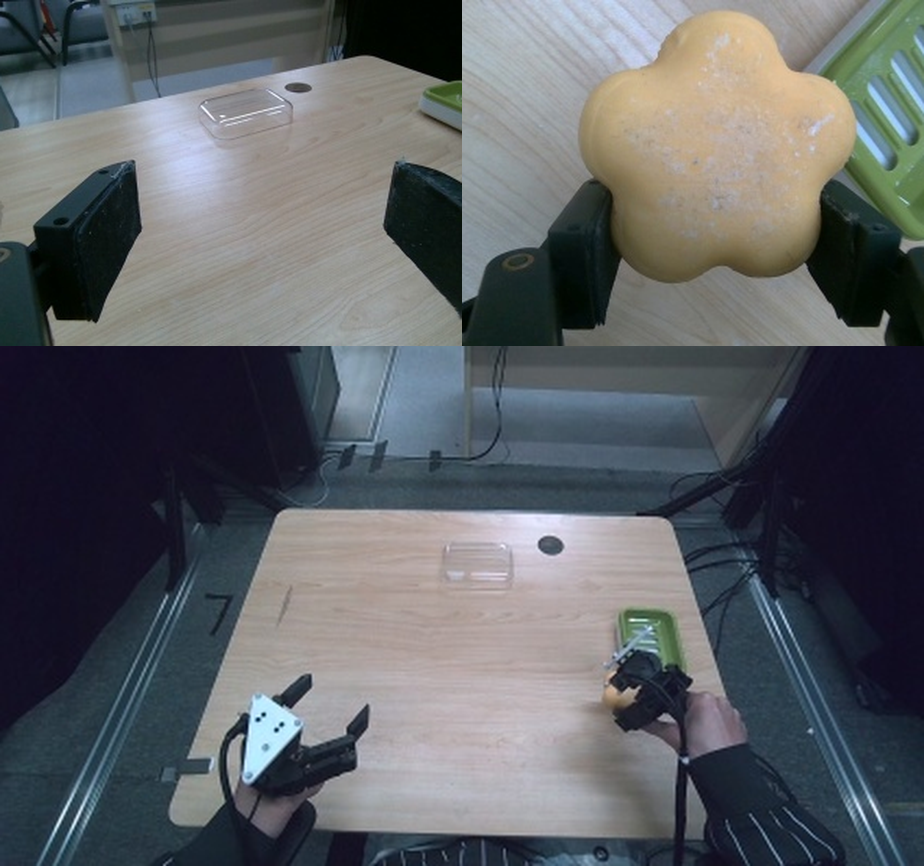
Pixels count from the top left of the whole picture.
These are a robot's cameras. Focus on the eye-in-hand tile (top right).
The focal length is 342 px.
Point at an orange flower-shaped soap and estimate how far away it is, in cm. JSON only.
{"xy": [714, 147], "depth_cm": 7.4}
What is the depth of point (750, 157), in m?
0.075
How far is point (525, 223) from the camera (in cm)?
14.2
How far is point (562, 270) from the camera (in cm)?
7.0
